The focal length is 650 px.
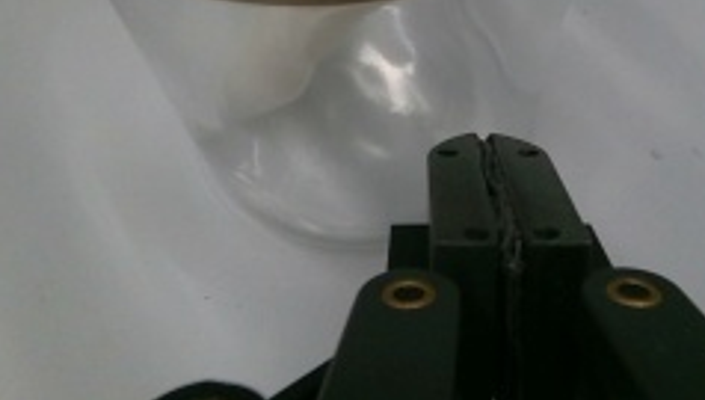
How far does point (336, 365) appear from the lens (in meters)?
0.061

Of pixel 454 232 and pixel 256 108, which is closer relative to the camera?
pixel 454 232

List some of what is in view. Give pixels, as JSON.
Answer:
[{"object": "jar", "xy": [291, 69]}]

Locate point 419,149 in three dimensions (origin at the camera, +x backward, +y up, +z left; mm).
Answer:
(-144, 11, -15)

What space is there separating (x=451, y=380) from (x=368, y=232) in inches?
3.12

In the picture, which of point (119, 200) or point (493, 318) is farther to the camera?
point (119, 200)

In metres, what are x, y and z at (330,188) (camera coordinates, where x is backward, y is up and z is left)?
(-0.140, 0.003, 0.004)

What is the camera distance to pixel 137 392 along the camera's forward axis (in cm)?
13.2

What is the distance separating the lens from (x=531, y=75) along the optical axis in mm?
156

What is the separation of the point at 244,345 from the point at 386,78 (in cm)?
6.9

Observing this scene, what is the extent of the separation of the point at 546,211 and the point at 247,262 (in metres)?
0.078

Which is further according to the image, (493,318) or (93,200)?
(93,200)

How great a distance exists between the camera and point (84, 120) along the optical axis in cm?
16.0

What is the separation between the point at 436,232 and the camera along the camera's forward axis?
0.259 ft

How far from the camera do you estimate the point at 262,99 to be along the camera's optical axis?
152 mm

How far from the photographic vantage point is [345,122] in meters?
0.150

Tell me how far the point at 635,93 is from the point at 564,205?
87mm

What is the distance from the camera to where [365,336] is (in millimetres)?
65
